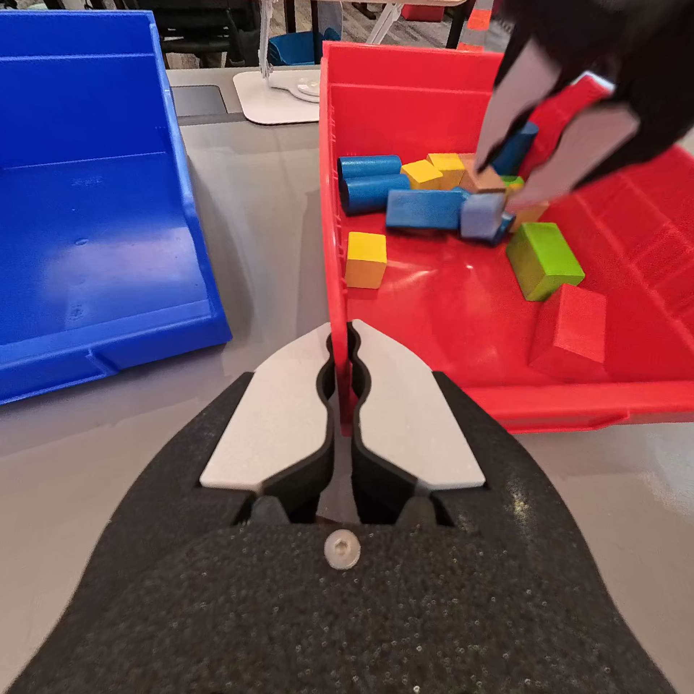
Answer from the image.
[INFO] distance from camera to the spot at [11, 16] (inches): 8.6
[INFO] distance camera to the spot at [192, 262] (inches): 9.4
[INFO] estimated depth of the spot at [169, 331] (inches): 6.0
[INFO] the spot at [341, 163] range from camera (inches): 10.5
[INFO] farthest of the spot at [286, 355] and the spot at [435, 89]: spot at [435, 89]
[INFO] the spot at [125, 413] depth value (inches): 6.9
